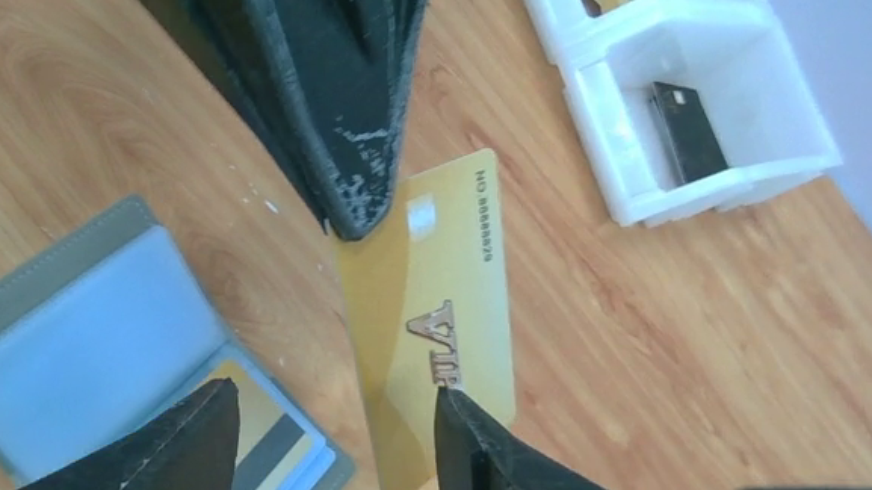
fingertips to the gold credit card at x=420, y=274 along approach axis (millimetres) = 29
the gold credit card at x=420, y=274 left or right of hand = right
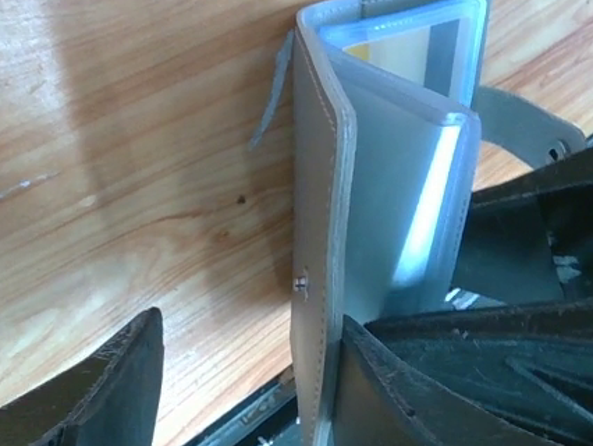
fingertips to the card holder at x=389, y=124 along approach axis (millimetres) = 24
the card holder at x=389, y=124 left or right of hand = right
